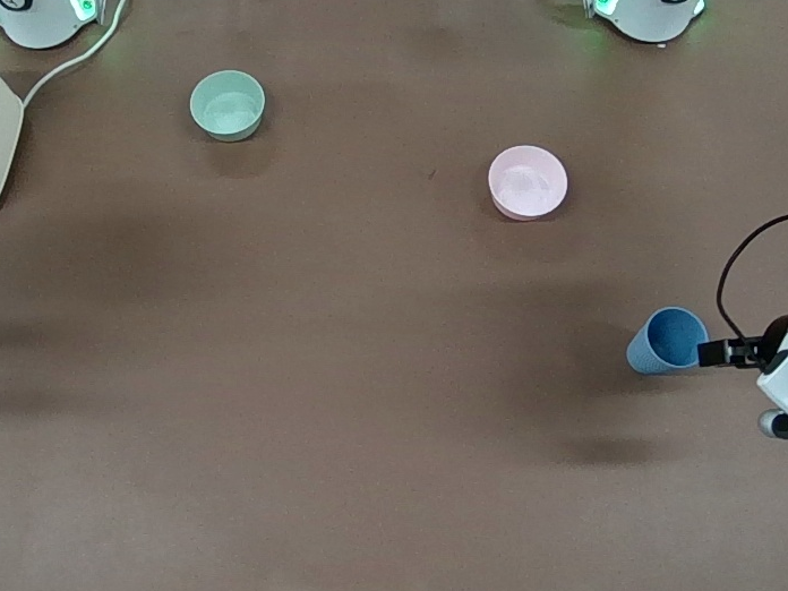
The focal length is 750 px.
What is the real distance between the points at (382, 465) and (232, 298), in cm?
33.5
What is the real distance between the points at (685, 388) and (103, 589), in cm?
85.0
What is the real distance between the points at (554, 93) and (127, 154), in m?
0.716
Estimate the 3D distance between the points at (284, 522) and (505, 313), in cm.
43.6
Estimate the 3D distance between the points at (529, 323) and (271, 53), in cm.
62.7
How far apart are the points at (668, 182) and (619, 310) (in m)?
0.238
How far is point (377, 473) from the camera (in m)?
1.034
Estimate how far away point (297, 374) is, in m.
1.090
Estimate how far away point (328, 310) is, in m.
1.124
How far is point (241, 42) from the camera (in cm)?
128.7
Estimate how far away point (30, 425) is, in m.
1.070
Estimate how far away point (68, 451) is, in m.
1.059
